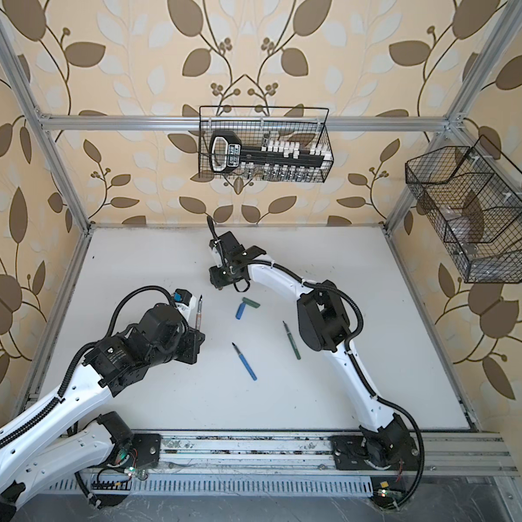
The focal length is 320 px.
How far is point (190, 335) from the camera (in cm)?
64.2
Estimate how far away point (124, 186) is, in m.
1.128
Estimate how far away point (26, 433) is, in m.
0.431
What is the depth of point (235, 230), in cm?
125.4
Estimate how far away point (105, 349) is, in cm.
52.3
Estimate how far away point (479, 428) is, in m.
0.827
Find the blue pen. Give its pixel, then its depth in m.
(245, 362), 0.885 m
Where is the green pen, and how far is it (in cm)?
(299, 357), 89.9 cm
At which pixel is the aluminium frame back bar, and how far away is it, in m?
(45, 122), 0.930 m
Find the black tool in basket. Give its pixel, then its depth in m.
(227, 152), 0.846 m
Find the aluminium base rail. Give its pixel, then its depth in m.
(352, 456), 0.741 m
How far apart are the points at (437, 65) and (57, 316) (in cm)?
130.0
